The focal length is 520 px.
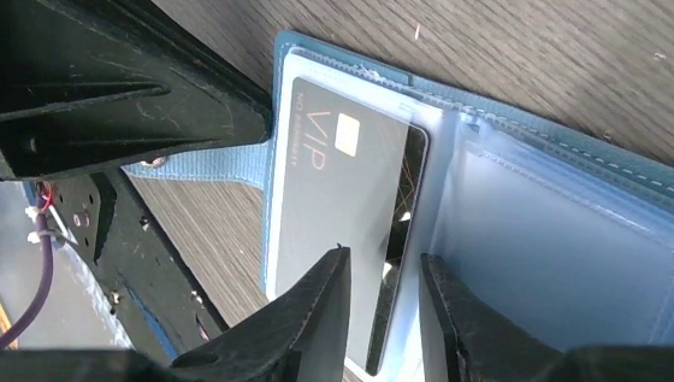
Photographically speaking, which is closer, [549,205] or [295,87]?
[549,205]

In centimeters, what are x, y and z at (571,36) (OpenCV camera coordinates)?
(5.1, -3.4, 10.9)

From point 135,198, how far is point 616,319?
26.2cm

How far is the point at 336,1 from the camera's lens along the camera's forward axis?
15.8 cm

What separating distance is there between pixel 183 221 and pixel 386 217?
0.148 metres

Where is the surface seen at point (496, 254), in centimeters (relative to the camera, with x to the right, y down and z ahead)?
(3.9, 1.6, 12.5)

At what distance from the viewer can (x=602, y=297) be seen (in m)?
0.106

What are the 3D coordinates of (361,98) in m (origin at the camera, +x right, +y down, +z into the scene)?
(0.007, -0.026, 0.147)

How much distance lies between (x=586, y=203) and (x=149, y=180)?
23.2 cm

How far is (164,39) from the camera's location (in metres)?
0.163

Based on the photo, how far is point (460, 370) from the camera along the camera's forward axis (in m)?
0.069

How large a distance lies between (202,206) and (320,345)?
0.164 metres

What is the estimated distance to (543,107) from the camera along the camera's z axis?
0.384ft

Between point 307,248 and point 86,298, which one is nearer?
point 307,248

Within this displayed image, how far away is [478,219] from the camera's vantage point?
128 millimetres

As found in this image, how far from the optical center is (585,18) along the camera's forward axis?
106 millimetres

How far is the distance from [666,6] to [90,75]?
153 mm

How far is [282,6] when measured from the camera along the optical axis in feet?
0.578

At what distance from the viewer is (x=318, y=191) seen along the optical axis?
6.62 inches

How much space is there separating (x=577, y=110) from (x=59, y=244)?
0.400 m

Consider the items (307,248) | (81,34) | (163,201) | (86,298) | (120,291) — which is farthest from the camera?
(86,298)

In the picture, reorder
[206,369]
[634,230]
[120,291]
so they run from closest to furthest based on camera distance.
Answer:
1. [206,369]
2. [634,230]
3. [120,291]

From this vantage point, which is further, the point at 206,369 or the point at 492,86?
the point at 492,86
